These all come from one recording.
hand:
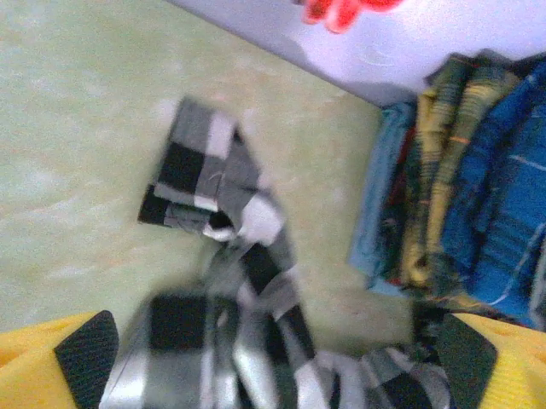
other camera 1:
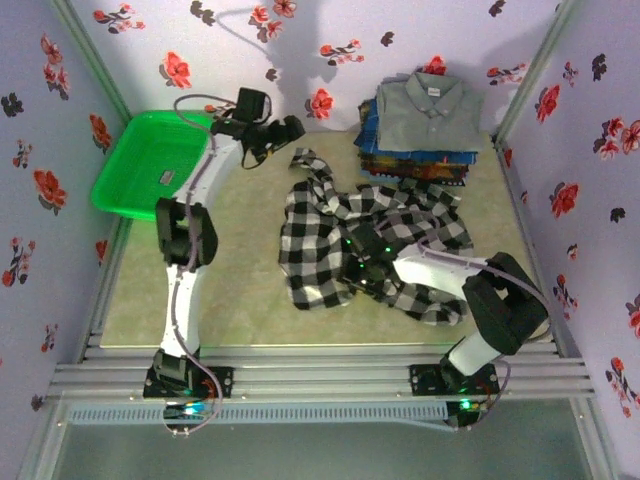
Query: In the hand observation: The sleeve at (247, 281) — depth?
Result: It's about 253mm away.
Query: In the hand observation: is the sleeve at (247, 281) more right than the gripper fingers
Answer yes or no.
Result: no
